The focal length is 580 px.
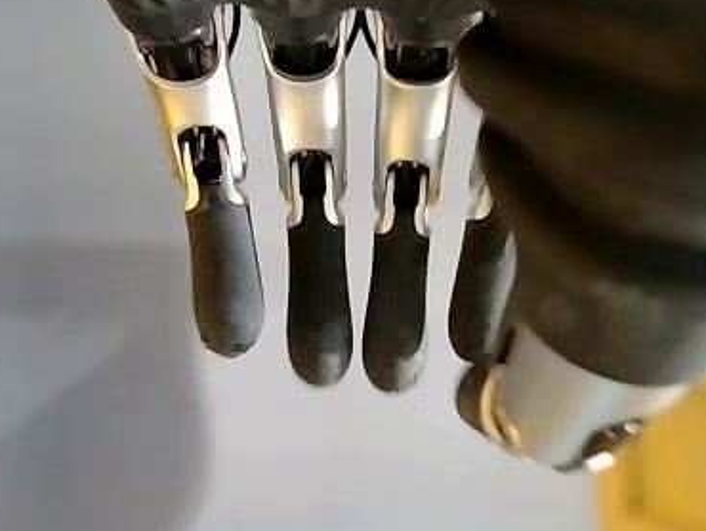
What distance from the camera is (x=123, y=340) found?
650 millimetres

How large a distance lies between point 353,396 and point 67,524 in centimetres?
35.3

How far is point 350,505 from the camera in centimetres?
73.7

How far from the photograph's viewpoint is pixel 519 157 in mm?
58

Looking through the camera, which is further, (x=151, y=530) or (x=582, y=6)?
(x=151, y=530)

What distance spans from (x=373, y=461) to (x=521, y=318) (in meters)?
0.728

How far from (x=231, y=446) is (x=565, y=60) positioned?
2.302ft

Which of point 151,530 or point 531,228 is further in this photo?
point 151,530

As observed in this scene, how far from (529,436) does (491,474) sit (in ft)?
2.642

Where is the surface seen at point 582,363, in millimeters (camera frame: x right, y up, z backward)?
(26, -11, -65)

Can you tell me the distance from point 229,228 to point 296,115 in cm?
2.7

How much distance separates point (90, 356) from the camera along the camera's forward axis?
0.636 metres

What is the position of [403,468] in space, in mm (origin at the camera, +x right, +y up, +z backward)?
(68, -274, -767)

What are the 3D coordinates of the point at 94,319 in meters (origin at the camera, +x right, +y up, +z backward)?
(-0.288, -0.061, -0.640)

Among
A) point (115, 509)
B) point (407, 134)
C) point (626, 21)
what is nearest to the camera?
point (626, 21)

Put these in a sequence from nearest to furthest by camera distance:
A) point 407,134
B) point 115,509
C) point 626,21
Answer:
point 626,21, point 407,134, point 115,509

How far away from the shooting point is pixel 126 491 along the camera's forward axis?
645 millimetres

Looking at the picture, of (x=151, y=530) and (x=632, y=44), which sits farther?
(x=151, y=530)

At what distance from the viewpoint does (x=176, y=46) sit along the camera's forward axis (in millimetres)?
100

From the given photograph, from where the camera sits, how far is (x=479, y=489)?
808 millimetres

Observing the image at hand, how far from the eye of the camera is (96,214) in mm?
645

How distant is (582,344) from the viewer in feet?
0.199
